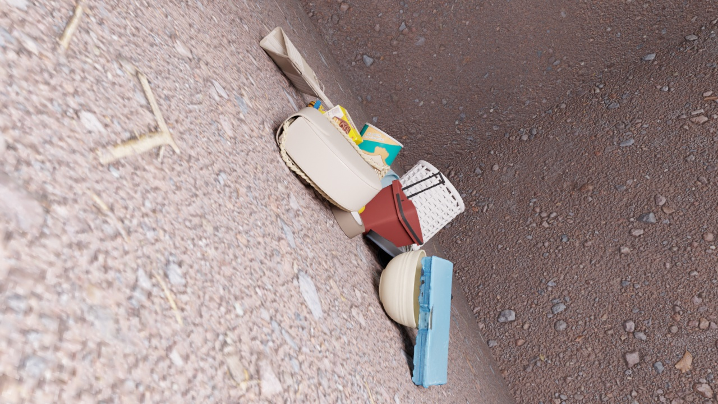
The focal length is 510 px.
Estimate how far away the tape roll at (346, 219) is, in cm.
102.5
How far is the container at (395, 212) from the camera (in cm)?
117.9
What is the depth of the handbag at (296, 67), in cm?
118.2
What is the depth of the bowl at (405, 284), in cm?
98.5
